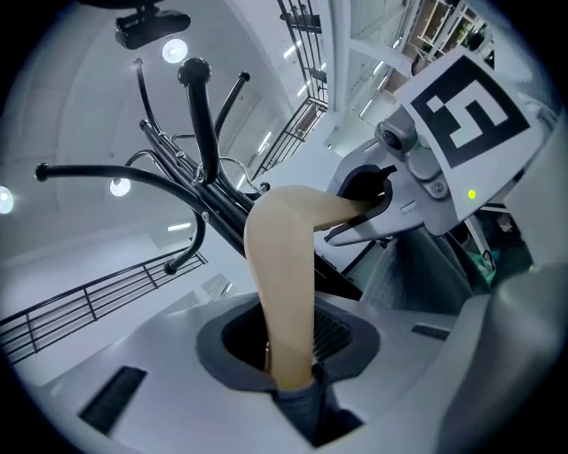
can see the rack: Yes
